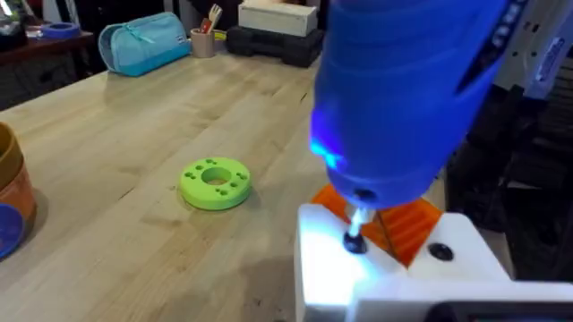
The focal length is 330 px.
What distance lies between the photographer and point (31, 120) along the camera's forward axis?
51.5cm

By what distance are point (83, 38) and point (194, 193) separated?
3.610 ft

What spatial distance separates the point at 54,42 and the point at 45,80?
1.358 meters

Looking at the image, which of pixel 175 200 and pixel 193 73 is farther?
pixel 193 73

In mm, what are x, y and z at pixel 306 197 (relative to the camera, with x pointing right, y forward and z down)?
(29, 422, 43)

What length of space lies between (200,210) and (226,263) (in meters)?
0.084

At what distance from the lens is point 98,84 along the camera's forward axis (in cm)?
64.0

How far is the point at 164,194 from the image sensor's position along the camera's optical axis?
1.322 feet

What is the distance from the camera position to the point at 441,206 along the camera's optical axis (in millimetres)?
433

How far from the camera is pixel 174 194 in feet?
1.326

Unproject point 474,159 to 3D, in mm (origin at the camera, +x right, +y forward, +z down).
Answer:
(247, 423, -6)

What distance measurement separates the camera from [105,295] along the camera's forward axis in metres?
0.290

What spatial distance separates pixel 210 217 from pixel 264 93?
364 mm

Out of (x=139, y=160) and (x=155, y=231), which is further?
(x=139, y=160)

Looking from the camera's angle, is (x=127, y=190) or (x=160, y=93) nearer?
(x=127, y=190)

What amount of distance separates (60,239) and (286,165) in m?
0.282

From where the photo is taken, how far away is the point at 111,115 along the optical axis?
21.60 inches

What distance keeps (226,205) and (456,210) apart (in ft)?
0.951

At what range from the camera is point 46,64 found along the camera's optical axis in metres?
2.242

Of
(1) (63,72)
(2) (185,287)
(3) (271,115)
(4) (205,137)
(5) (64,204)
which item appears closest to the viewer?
(2) (185,287)

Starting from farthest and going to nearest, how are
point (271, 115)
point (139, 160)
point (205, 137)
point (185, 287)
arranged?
point (271, 115)
point (205, 137)
point (139, 160)
point (185, 287)

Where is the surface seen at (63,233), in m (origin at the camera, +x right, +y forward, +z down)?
(-0.231, 0.341, 0.073)

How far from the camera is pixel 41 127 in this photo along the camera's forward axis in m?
0.500
